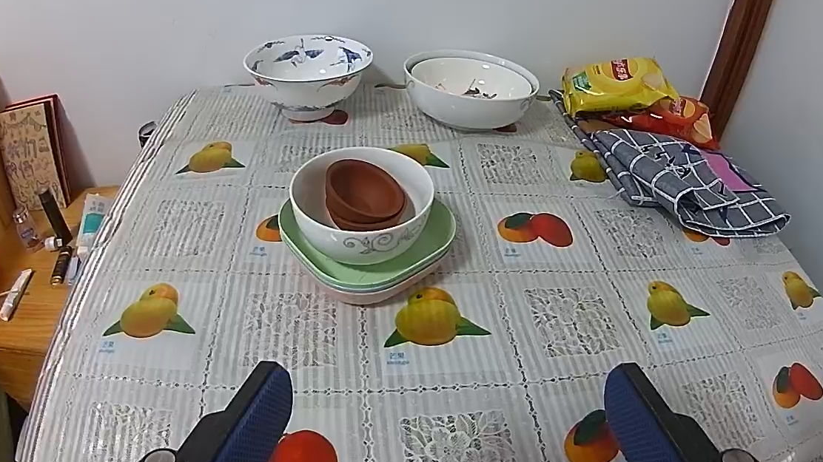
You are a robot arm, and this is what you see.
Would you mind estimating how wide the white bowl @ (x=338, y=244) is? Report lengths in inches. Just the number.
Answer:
4.6
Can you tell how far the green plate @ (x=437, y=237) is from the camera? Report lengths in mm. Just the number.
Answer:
392
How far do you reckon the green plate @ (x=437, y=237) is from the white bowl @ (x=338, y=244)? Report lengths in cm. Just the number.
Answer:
9.2
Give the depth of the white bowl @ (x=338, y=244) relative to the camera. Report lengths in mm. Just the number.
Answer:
338
